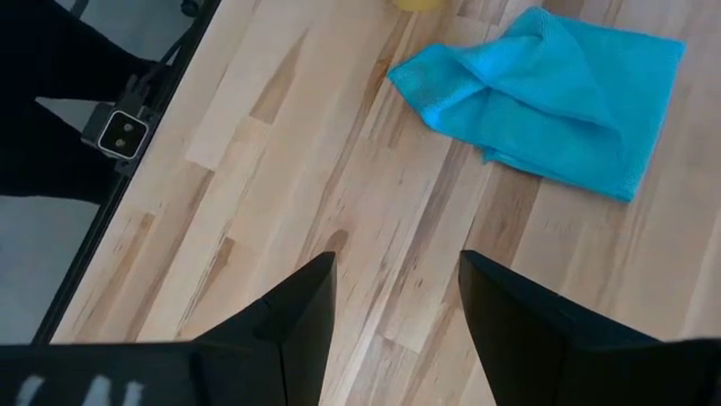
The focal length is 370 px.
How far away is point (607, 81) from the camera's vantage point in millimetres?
314

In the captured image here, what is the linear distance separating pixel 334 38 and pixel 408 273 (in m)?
0.259

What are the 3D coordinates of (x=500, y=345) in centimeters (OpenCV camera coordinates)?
(2.9, 3.1, 8.0)

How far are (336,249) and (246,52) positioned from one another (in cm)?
24.8

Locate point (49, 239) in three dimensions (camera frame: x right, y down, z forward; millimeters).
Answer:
(-1160, 132, 1314)

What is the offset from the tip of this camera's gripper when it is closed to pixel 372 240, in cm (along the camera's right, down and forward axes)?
(-0.6, 1.7, 23.5)

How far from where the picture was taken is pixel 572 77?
313mm

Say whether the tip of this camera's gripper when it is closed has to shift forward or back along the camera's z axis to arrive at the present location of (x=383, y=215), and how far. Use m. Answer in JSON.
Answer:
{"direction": "forward", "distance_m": 0.237}

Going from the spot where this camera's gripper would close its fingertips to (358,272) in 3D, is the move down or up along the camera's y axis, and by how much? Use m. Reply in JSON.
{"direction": "down", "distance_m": 0.046}

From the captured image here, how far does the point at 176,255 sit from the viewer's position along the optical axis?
0.381 m

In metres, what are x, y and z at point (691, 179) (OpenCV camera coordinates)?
(0.271, -0.020, 0.303)

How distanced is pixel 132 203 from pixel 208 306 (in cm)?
14.9

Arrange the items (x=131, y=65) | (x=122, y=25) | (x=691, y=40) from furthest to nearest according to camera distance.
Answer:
(x=122, y=25)
(x=131, y=65)
(x=691, y=40)

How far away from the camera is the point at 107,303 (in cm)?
38.7

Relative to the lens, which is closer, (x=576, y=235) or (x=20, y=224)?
(x=576, y=235)

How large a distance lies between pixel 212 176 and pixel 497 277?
1.198 ft

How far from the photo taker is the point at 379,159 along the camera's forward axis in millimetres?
357

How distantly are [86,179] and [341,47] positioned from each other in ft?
2.042

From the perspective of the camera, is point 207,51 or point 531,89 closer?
point 531,89

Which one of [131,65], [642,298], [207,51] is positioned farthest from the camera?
[131,65]

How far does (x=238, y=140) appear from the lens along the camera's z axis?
0.391 metres

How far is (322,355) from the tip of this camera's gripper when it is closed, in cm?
3.5

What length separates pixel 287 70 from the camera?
396mm

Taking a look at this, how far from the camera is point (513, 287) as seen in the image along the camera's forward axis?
0.259 ft

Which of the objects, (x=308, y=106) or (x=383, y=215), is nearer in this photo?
(x=383, y=215)

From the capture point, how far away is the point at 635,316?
292 millimetres

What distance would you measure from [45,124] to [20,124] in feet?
0.132
